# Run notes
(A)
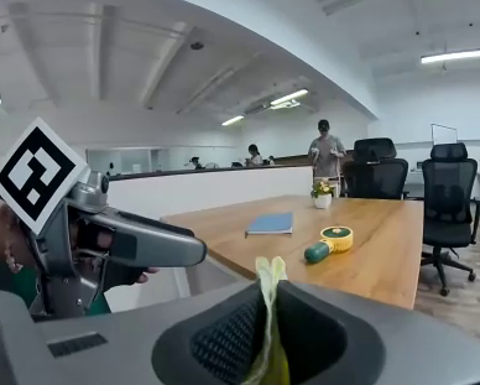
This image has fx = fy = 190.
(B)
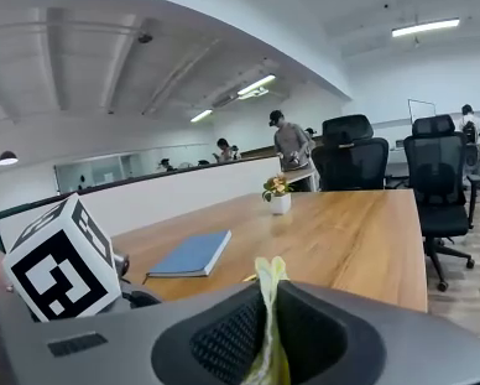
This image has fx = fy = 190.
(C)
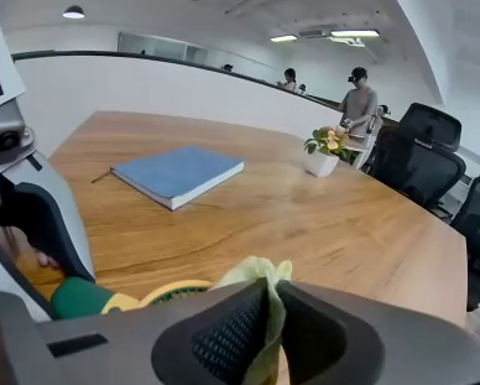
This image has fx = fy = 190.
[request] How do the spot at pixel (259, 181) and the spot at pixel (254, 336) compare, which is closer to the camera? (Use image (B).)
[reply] the spot at pixel (254, 336)
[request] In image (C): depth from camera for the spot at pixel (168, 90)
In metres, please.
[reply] 0.72 m
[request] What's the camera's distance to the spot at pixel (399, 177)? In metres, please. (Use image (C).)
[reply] 0.83 m
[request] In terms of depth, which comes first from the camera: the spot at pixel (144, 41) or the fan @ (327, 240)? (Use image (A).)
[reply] the fan @ (327, 240)
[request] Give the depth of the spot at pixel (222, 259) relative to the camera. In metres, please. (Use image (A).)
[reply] 0.48 m
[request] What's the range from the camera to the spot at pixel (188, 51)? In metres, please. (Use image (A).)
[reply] 3.45 m
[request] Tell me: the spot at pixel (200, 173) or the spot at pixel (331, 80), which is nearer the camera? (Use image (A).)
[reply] the spot at pixel (200, 173)
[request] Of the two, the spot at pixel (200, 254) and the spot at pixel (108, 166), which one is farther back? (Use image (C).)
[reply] the spot at pixel (108, 166)
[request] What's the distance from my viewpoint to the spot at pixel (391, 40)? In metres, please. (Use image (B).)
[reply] 2.66 m
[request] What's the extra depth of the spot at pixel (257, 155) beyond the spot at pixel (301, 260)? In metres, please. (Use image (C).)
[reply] 0.33 m
